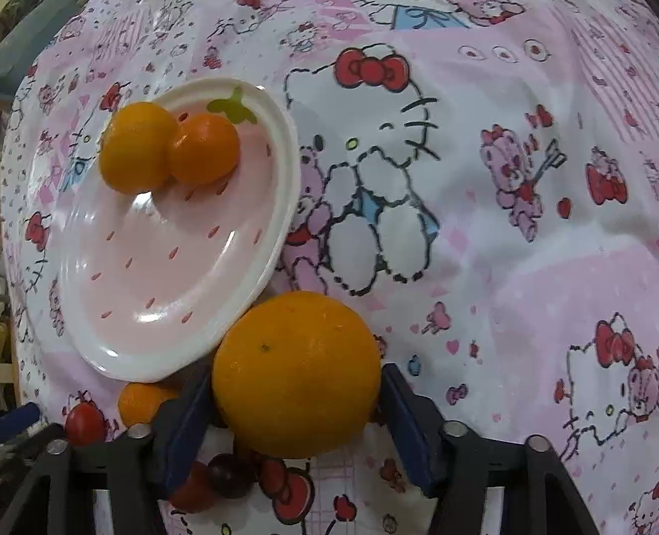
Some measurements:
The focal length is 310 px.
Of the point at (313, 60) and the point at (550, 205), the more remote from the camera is the point at (313, 60).
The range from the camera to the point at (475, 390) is 10.2 cm.
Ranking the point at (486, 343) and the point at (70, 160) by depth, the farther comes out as the point at (70, 160).
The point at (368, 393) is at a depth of 9.4 cm.
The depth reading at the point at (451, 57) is 12.7 cm.
